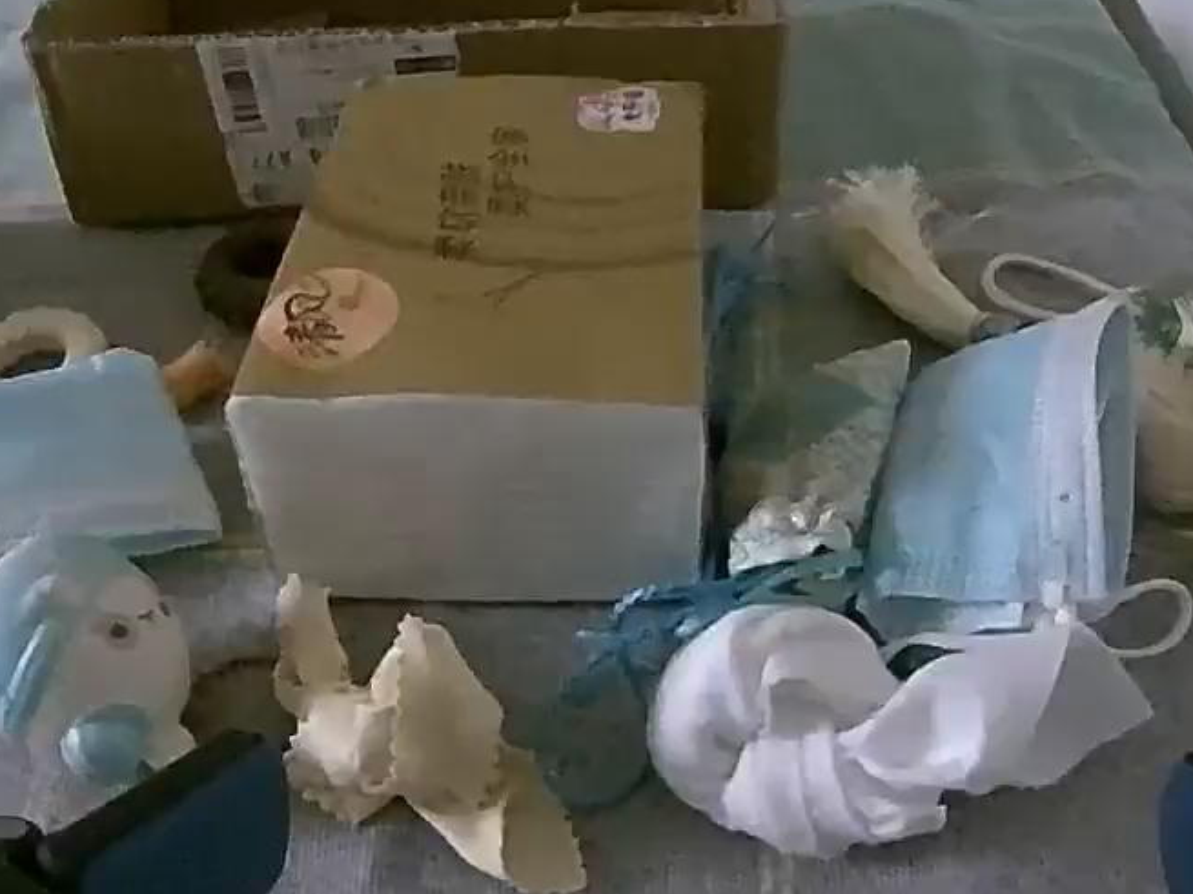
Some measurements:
**In terms of the image's left and right, which way does the closed paper box at (487, 357) go to reach the blue pouch?**
left

**which way does the knotted white cloth at (851, 731) move in the image to get to the blue face mask, up or down?**
up

**With the knotted white cloth at (851, 731) as the goal, is the required motion of the crumpled cream cloth at (414, 740) to the left or to the right in the image?**
right

